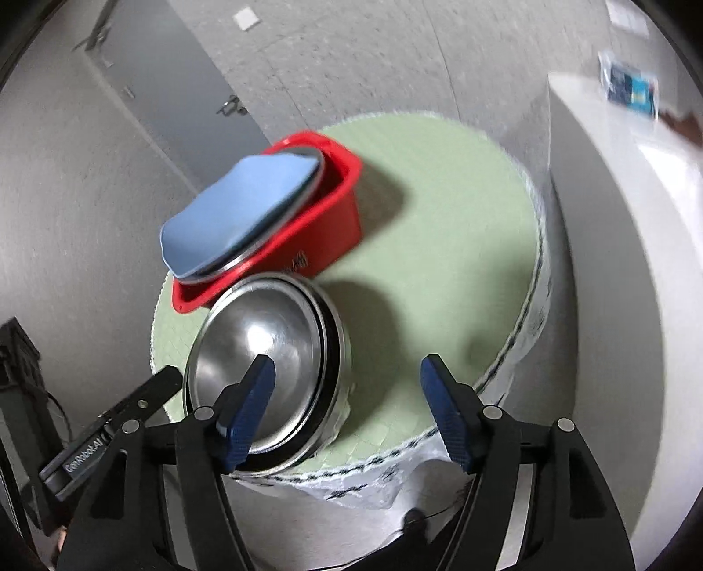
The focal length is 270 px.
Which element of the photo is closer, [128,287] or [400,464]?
[400,464]

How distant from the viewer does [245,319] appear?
0.585 feet

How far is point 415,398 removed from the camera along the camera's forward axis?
6.68 inches

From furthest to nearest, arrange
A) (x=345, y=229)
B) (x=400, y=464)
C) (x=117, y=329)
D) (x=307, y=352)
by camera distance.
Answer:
(x=117, y=329) → (x=345, y=229) → (x=400, y=464) → (x=307, y=352)

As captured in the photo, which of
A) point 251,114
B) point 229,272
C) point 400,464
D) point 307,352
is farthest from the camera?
point 251,114

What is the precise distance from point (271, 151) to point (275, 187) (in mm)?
84

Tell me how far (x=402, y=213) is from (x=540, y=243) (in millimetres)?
140

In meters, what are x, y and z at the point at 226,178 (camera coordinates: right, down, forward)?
(-0.157, -0.150, 0.303)

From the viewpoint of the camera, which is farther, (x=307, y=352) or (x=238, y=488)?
(x=238, y=488)

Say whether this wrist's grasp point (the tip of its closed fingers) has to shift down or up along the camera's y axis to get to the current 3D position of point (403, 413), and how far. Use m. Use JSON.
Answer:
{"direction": "down", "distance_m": 0.044}

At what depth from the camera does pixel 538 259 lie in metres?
0.180

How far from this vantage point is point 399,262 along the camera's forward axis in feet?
0.767

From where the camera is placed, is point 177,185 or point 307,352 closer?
point 307,352

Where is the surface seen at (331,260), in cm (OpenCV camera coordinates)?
(-1.6, -3.2, 25.9)

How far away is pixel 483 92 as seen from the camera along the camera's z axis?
1.972 feet

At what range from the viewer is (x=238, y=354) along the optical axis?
17.3 centimetres

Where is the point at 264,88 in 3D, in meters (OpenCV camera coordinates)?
(-0.337, -0.830, 0.818)

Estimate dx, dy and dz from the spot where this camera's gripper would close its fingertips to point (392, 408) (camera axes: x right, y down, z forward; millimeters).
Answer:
(29, 42, 43)

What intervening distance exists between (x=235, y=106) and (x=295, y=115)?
343mm

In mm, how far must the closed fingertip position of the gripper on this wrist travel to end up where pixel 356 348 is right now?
79

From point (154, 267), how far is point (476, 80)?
1976 mm

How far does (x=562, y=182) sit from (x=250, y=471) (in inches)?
37.64

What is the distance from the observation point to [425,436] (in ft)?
0.507

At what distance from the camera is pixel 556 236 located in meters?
0.920

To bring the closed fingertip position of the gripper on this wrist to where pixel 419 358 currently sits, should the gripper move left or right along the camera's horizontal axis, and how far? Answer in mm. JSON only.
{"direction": "right", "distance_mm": 49}

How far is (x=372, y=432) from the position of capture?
0.169 metres

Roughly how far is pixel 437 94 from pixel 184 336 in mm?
949
